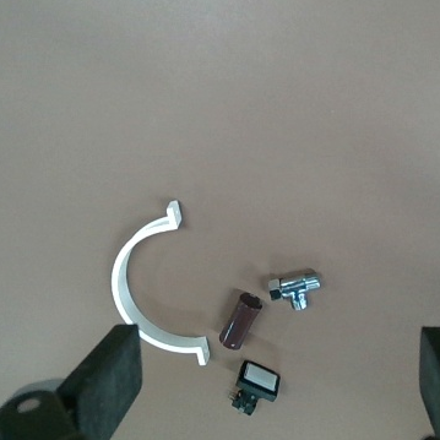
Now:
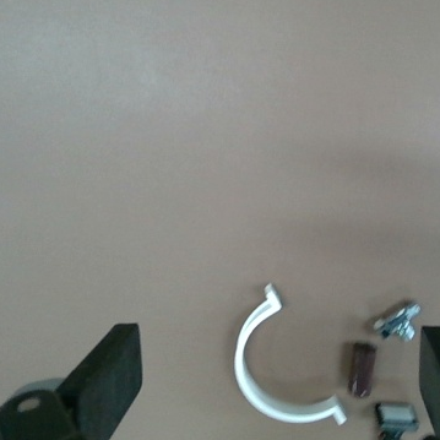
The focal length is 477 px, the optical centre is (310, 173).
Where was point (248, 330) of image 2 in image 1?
[138, 237]
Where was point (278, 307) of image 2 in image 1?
[176, 226]
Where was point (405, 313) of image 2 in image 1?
[303, 282]
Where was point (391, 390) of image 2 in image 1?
[264, 353]
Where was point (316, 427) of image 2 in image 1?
[177, 359]
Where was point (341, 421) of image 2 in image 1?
[202, 362]
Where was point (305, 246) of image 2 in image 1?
[226, 176]
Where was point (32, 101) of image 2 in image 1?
out of view
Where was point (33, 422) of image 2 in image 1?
on the gripper
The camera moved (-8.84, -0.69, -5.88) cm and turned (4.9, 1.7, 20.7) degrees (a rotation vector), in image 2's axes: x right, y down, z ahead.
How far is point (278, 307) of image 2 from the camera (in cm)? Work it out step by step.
In image 1: (176, 226)
Lens distortion: small
Without the rotation = (176, 226) rotated by (-4.9, -1.7, -20.7) degrees = (194, 315)
Disparity in x = 194 - 278 = -84 px
Pixels from centre = 194 - 310 = -116 px
Depth = (focal length × move right - pixels from centre × move ahead) / disparity = (477 × (-8.84) - (-116) × (-5.88)) / (-84) = (-4216.68 - 682.08) / (-84) = -4898.76 / (-84) = 58.3 cm
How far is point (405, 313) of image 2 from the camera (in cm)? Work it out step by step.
In image 1: (303, 282)
Lens distortion: small
Without the rotation = (303, 282) rotated by (-4.9, -1.7, -20.7) degrees = (336, 323)
Disparity in x = 336 - 405 = -69 px
Pixels from centre = 336 - 310 = 26 px
Depth = (focal length × move right - pixels from centre × move ahead) / disparity = (477 × (-8.84) - 26 × (-5.88)) / (-69) = (-4216.68 - (-152.88)) / (-69) = -4063.8 / (-69) = 58.9 cm
